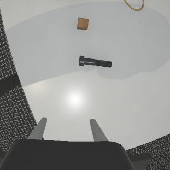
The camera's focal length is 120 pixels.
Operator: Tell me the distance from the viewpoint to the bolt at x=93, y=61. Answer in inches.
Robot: 9 inches
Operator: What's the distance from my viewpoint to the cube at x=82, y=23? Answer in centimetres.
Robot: 20 centimetres
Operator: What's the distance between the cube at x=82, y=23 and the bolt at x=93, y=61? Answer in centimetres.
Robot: 7 centimetres
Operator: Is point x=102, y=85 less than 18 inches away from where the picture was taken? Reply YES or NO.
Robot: YES
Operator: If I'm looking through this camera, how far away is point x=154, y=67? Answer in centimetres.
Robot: 25 centimetres
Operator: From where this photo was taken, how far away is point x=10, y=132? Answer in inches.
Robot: 39 inches
